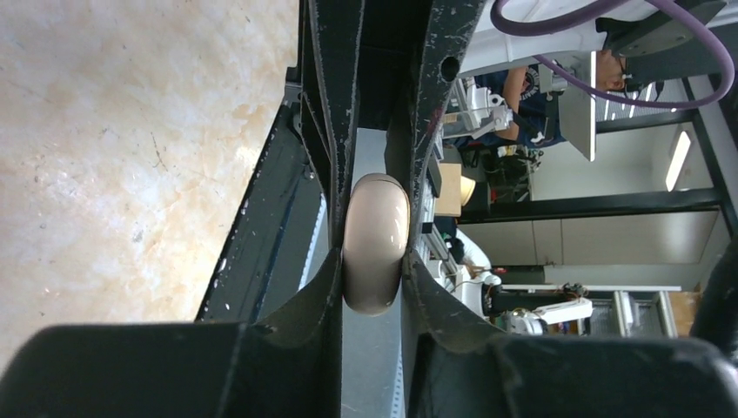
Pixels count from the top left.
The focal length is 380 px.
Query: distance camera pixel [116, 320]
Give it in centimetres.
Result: around 26.3 centimetres
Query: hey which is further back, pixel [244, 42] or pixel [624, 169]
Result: pixel [624, 169]
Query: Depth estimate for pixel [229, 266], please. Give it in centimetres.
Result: around 35.9 centimetres
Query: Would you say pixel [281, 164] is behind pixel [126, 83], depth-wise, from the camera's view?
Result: yes
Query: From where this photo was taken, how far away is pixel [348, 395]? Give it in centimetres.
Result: around 53.5 centimetres
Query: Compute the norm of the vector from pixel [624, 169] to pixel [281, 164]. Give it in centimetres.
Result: around 487.9 centimetres
